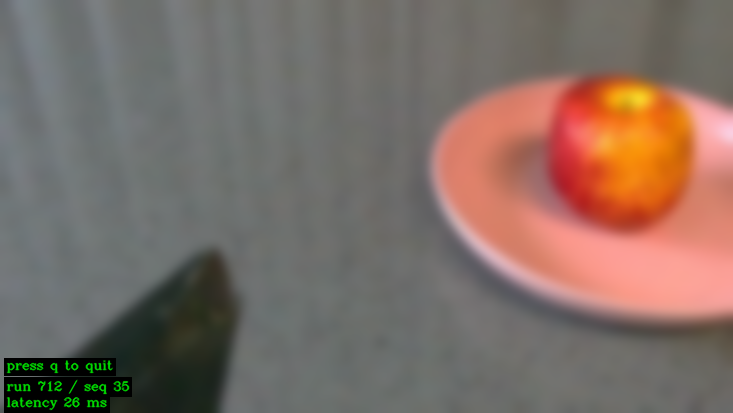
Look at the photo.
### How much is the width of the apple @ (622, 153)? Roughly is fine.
7 centimetres

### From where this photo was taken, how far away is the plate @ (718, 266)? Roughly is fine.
32 centimetres

